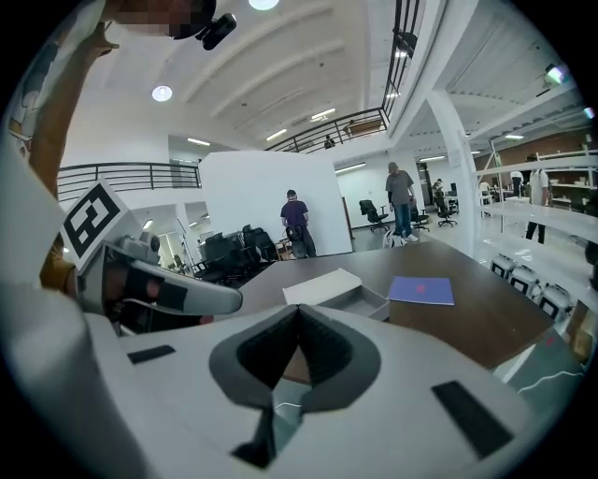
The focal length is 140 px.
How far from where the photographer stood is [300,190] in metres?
2.887

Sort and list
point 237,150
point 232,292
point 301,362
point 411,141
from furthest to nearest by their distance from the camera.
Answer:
point 237,150 → point 411,141 → point 301,362 → point 232,292

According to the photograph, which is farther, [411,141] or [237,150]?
[237,150]

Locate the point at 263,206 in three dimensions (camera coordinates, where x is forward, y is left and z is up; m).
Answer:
(3.257, 0.881, 0.724)

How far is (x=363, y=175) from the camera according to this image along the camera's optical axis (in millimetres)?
4728

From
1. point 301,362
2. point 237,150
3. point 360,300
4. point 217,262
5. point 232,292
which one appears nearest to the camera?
point 232,292

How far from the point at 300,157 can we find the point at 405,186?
2433 millimetres

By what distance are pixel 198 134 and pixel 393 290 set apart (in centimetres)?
663.7

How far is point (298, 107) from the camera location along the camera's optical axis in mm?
4973

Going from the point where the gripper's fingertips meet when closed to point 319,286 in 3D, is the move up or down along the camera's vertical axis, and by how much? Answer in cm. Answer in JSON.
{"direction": "down", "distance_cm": 11.9}

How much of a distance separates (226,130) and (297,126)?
11.458ft

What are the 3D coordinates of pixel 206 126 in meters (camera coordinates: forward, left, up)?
(4.079, 3.656, 4.321)

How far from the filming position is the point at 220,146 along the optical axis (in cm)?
488.2

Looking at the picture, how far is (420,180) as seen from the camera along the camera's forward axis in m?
4.109

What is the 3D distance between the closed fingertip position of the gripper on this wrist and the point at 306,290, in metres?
0.377

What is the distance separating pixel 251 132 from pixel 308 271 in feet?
26.145

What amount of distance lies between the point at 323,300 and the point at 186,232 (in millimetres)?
4199

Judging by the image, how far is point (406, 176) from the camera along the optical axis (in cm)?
256.8

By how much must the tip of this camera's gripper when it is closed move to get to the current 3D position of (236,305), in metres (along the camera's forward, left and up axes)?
(0.017, 0.055, -0.015)

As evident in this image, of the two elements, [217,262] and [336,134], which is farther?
[336,134]

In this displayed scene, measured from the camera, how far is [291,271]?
2.833ft

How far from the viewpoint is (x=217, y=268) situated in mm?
2492

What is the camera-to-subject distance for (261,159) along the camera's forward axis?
299.5cm

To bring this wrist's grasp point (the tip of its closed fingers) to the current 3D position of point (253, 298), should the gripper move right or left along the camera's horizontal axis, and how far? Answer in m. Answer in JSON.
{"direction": "left", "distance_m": 0.216}

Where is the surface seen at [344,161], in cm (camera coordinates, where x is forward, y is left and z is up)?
(397.0, -138.4, 234.4)

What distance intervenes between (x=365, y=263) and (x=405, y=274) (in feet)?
0.768

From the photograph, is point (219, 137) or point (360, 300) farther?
point (219, 137)
